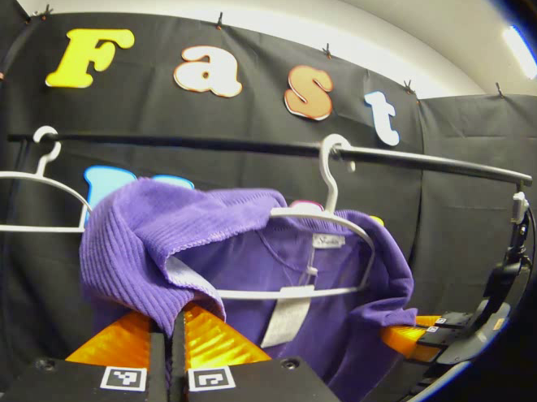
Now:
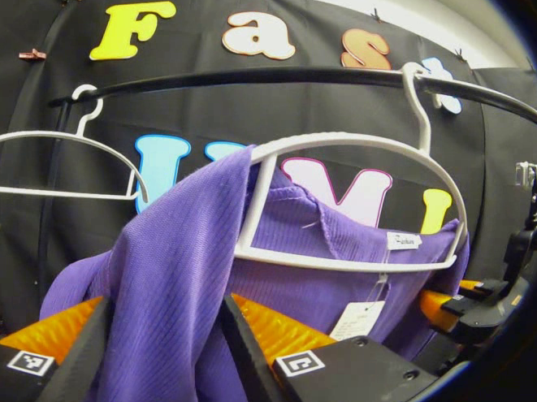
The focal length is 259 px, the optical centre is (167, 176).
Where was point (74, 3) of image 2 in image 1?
[37, 21]
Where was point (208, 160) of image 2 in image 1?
[154, 193]
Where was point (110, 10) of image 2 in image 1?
[71, 34]
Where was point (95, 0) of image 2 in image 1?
[58, 20]
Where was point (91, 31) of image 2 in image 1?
[50, 54]
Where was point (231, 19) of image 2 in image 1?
[185, 53]
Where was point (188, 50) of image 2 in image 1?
[141, 83]
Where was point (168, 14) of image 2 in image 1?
[126, 44]
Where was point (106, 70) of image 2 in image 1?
[60, 97]
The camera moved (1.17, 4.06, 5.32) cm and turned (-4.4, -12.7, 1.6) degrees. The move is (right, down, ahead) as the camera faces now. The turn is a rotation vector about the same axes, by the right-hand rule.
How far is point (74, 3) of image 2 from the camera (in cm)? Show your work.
In image 1: (37, 21)
Lens distortion: too large to triangulate
Depth by eye ≈ 98.5 cm
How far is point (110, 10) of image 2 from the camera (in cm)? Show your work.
In image 1: (71, 34)
Lens distortion: too large to triangulate
Depth by eye ≈ 89.0 cm
